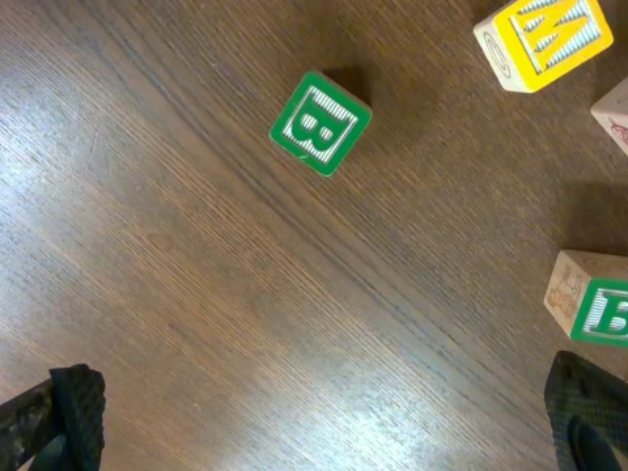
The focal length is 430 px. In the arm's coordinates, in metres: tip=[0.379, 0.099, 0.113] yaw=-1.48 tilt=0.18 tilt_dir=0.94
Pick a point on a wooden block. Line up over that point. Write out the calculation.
Wooden block: at (325, 118)
Where the gripper would land: (345, 224)
Error right in the picture: about -0.008 m
Error up in the picture: about 0.053 m
Picture right, in the arm's axes = (cos(yaw), sin(yaw)) = (cos(-1.48), sin(-1.48)) = (0.091, -0.996)
Picture up, in the arm's axes = (-sin(yaw), cos(yaw)) = (0.996, 0.091)
Move = error right * picture right + error up * picture up = -0.008 * (0.091, -0.996) + 0.053 * (0.996, 0.091) = (0.052, 0.013) m
Goal = tip + move = (0.379, 0.099) + (0.052, 0.013) = (0.431, 0.112) m
Length of the move = sqrt(0.052^2 + 0.013^2) = 0.054 m
Lined up before moving (within 0.02 m)? 0.054 >= 0.02, so no
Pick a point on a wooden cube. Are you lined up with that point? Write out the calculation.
Wooden cube: at (606, 296)
Where the gripper would land: (345, 224)
Error right in the picture: about 0.109 m
Error up in the picture: about -0.015 m
Picture right, in the arm's axes = (cos(yaw), sin(yaw)) = (cos(-1.48), sin(-1.48)) = (0.091, -0.996)
Picture up, in the arm's axes = (-sin(yaw), cos(yaw)) = (0.996, 0.091)
Move = error right * picture right + error up * picture up = 0.109 * (0.091, -0.996) + (-0.015) * (0.996, 0.091) = (-0.005, -0.110) m
Goal = tip + move = (0.379, 0.099) + (-0.005, -0.110) = (0.374, -0.011) m
Length of the move = sqrt((-0.005)^2 + (-0.110)^2) = 0.110 m
Lined up (within 0.02 m)? 0.110 >= 0.02, so no
